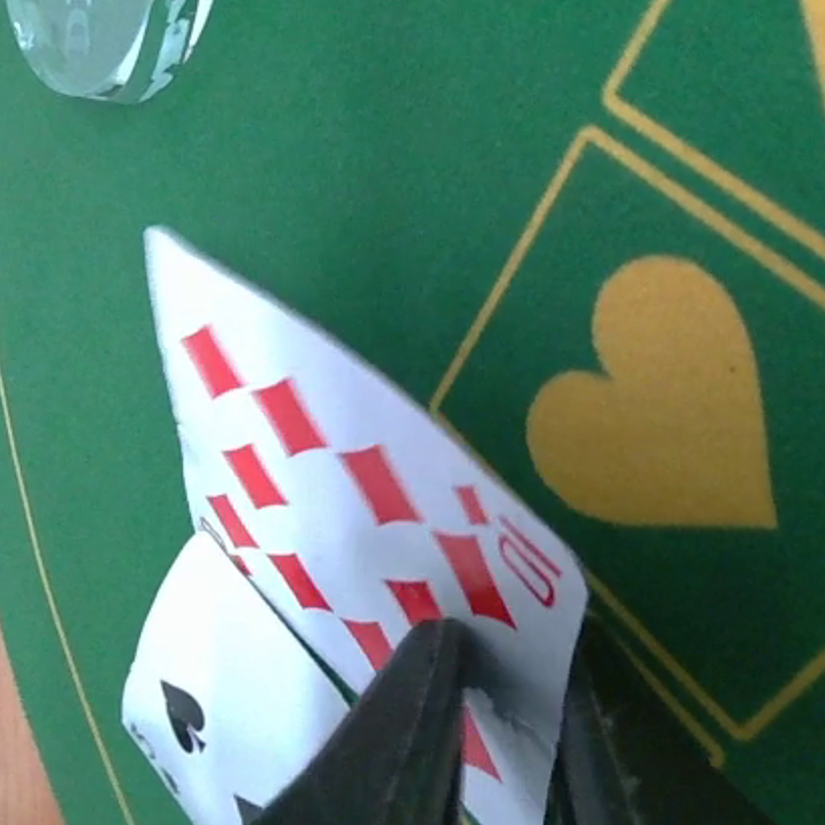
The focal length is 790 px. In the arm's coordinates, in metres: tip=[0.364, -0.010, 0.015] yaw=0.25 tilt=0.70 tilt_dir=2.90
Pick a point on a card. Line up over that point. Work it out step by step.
Card: at (232, 707)
Spot straight below the gripper: (507, 671)
Error right in the image ~ -0.063 m
Error up in the image ~ -0.027 m
Image right, in the arm's axes = (cos(yaw), sin(yaw)) = (cos(0.25), sin(0.25)) = (0.969, 0.247)
Image up, in the arm's axes = (-sin(yaw), cos(yaw)) = (-0.247, 0.969)
Move = error right * image right + error up * image up = -0.063 * (0.969, 0.247) + (-0.027) * (-0.247, 0.969) = (-0.054, -0.042) m
Target = tip + move = (0.364, -0.010) + (-0.054, -0.042) = (0.310, -0.052) m
Length of the move = sqrt((-0.054)**2 + (-0.042)**2) = 0.068 m
Lined up to begin with (within 0.02 m)? 0.068 >= 0.02, so no
